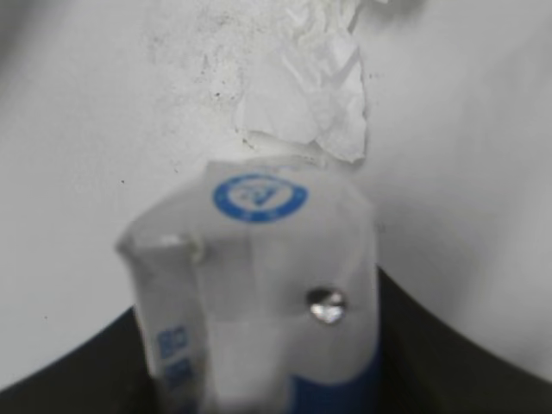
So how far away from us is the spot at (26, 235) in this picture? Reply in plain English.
Depth: 166 millimetres.
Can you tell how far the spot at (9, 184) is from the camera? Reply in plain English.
That's 163 millimetres.
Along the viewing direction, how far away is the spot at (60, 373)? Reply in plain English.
The camera is 65 millimetres from the spot at (60, 373).
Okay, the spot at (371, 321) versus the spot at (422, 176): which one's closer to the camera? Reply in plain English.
The spot at (371, 321), I think.
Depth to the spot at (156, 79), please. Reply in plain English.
It's roughly 154 millimetres from the lens.
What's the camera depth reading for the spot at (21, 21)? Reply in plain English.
Looks like 154 millimetres.
